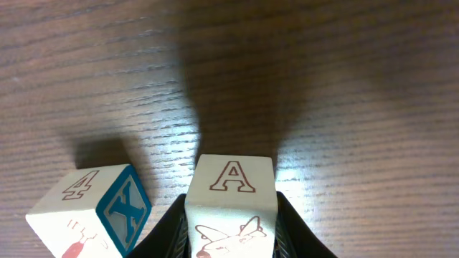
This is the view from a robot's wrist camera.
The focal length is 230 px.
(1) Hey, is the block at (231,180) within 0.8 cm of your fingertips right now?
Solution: no
